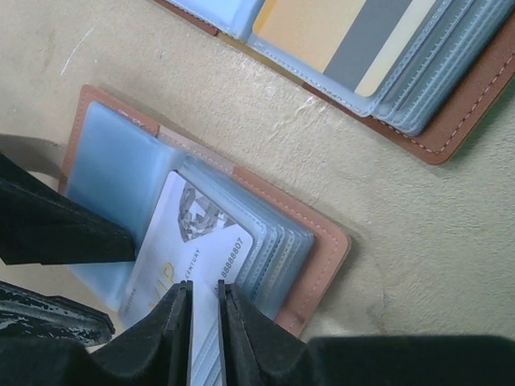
Splitting the image down the middle and listing items per half, on which half's list, right or left, does the card holder at (458, 108) not appear? Return JSON.
Answer: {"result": "left"}
To drag the card holder at (458, 108) toward the middle of the image, which side of it do you hold, right or left? Return JSON.
Answer: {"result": "left"}
